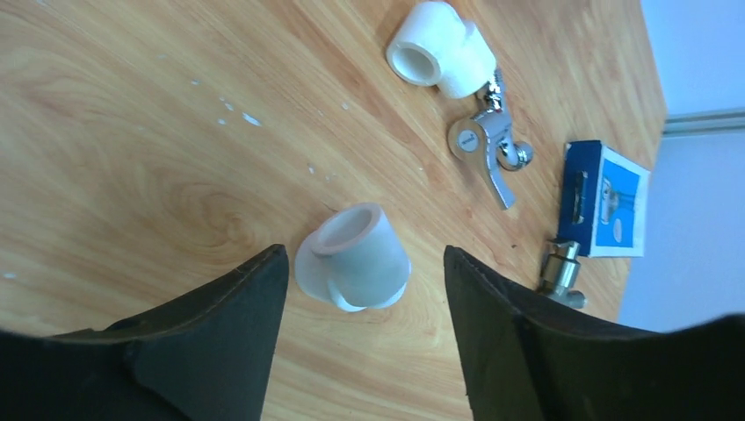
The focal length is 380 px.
[request] In a top-to-bottom list of what's in the photo, would the white elbow fitting be placed ahead of the chrome faucet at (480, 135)?
[reply] Yes.
[request] If the photo is rotated 90 degrees clockwise, which ends up farther right: the white elbow fitting or the chrome faucet?
[reply] The white elbow fitting.
